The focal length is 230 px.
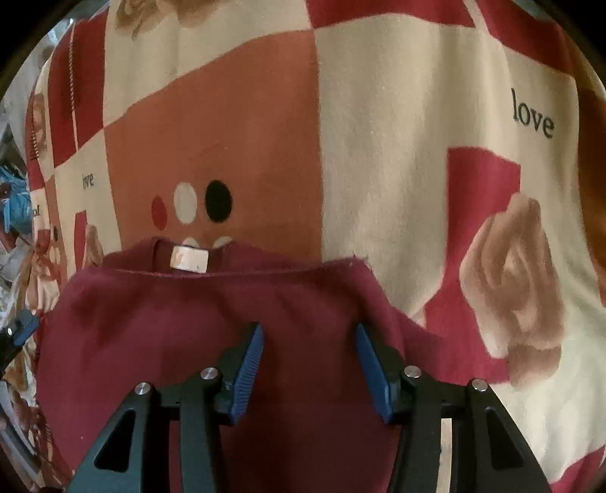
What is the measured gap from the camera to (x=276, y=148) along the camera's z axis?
0.142 metres

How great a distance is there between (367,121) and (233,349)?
14.4 centimetres

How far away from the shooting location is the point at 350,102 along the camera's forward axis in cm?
11.6

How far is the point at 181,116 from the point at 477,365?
0.894ft

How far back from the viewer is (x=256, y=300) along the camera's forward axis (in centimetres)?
13.6

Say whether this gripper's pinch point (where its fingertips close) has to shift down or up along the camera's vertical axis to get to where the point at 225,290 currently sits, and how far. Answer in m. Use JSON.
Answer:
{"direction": "up", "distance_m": 0.022}

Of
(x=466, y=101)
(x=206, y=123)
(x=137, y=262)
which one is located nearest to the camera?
(x=466, y=101)

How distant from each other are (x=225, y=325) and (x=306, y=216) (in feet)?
0.288

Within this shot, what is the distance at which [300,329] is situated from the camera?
123mm

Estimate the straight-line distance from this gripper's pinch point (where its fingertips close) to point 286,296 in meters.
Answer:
0.024

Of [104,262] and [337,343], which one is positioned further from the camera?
[104,262]

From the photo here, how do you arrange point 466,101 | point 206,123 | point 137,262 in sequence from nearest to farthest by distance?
point 466,101 → point 206,123 → point 137,262

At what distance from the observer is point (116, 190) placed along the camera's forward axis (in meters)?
0.194

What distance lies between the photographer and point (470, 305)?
11.8 centimetres

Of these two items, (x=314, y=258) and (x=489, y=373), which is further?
(x=314, y=258)

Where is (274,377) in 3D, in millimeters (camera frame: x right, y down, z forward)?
(-16, 58, 113)

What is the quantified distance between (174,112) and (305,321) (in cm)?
19.6

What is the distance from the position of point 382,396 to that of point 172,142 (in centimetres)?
22.7

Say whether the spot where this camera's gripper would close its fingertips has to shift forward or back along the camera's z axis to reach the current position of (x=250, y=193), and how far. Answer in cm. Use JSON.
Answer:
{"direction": "forward", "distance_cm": 3.2}

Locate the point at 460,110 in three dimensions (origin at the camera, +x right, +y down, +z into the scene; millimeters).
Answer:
(96, -97, 95)

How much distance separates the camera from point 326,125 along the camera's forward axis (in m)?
0.126

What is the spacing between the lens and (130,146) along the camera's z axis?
16.5 cm

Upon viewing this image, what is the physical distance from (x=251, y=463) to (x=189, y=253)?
16.2 cm

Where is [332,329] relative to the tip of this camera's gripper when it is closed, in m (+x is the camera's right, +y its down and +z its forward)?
(0.013, -0.004, -0.011)

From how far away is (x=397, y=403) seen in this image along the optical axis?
0.066 meters

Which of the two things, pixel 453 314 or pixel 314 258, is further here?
pixel 314 258

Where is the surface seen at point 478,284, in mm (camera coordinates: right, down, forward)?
(114, 11, 122)
